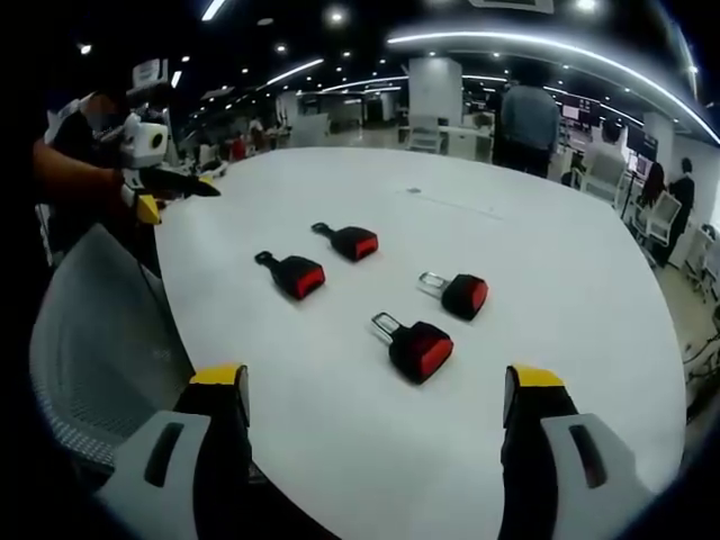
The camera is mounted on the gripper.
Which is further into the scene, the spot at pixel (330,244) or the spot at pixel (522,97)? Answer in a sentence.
It's the spot at pixel (522,97).
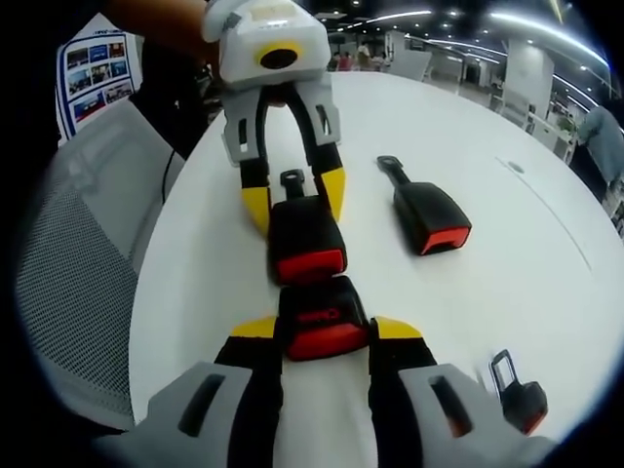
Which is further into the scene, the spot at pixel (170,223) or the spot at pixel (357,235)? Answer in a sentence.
It's the spot at pixel (170,223).
